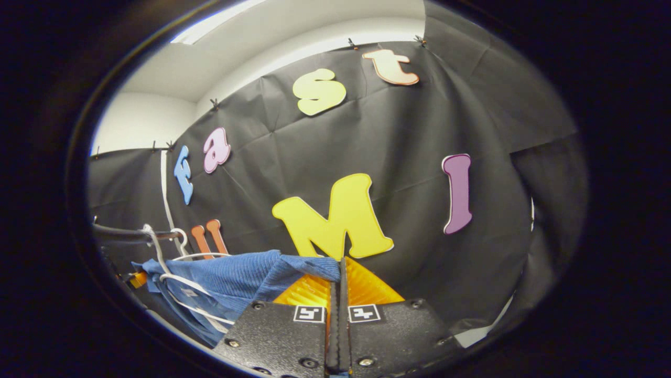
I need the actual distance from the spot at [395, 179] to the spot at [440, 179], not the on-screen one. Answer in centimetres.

15.2 centimetres

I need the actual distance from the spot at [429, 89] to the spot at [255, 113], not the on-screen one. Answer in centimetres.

75.9 centimetres

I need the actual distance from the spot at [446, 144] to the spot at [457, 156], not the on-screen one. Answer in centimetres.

5.7 centimetres

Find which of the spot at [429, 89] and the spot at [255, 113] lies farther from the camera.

That's the spot at [255, 113].

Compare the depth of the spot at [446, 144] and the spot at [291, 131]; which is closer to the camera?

The spot at [446, 144] is nearer the lens.

